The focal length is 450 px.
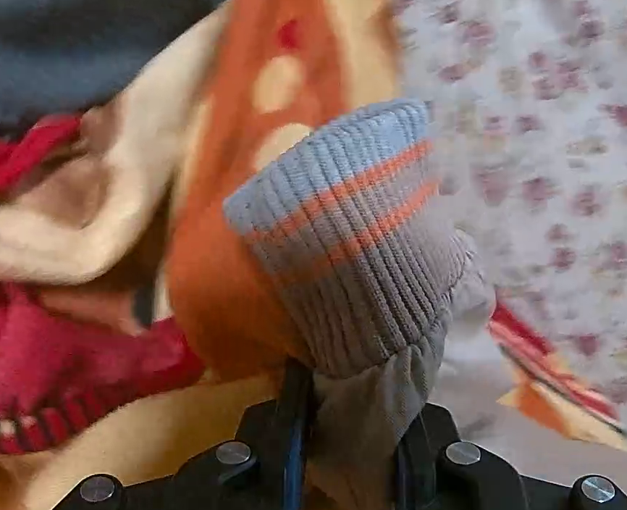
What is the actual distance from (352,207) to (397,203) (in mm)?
11

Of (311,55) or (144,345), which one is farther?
(311,55)

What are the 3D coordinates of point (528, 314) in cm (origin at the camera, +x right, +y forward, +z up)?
(20.7, 39.3, -5.6)

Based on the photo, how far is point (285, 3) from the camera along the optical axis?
0.809 feet

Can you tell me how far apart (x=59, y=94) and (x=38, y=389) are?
124mm

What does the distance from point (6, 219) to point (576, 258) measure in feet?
1.415

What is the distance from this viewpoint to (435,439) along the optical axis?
8.1 cm

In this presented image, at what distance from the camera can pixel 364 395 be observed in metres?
0.091

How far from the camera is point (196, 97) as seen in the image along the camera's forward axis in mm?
202

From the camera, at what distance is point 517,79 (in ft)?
1.212

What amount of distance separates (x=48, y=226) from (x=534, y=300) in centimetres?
39.7

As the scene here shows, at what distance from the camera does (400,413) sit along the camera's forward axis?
86 mm

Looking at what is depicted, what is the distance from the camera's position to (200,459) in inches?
2.97

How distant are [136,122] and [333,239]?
0.131 meters

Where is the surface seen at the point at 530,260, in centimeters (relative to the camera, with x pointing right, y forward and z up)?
(20.2, 38.4, -0.4)

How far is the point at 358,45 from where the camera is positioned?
29.6cm

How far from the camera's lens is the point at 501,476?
66 millimetres

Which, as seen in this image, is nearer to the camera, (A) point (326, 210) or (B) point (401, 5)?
(A) point (326, 210)

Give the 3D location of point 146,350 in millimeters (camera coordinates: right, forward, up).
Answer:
(-68, 171, -38)

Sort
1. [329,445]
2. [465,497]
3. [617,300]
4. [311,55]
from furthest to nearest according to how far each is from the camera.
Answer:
1. [617,300]
2. [311,55]
3. [329,445]
4. [465,497]

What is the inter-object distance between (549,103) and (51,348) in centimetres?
43.2

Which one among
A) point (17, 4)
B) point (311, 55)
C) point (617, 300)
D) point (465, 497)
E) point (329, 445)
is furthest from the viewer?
point (617, 300)

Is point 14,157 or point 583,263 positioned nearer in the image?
point 14,157
